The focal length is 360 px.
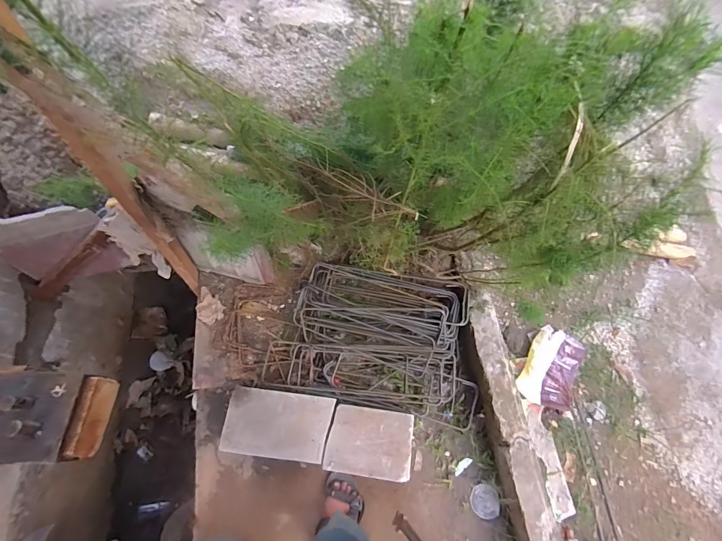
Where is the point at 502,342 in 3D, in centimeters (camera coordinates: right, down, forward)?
(47.2, 23.8, 120.2)

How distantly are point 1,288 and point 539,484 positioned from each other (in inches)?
73.34

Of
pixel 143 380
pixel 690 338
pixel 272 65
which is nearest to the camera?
pixel 272 65

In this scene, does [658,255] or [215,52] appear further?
[658,255]

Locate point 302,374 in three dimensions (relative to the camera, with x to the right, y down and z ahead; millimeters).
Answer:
(-206, 371, 1280)

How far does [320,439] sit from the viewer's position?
1162 millimetres

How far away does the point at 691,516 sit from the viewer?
1.072m

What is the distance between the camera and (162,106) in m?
1.074

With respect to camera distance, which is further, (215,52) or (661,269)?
(661,269)

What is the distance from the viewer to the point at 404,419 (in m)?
1.144

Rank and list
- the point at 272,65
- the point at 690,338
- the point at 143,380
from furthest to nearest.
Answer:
the point at 143,380, the point at 690,338, the point at 272,65

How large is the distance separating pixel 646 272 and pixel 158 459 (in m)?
2.160

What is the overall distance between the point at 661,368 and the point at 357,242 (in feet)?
3.645

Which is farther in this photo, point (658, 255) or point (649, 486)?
point (658, 255)

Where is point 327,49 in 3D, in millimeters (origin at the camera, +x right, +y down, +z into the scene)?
(-98, -647, 1057)

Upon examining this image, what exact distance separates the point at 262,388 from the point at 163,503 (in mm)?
880

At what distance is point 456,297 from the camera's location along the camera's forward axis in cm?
124.9

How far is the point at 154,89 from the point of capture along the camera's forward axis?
1063mm

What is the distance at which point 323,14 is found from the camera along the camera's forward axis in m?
1.138

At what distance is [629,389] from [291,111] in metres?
1.418

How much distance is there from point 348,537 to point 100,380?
459 millimetres

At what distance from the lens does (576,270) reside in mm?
1278

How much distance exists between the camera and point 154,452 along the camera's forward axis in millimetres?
1648
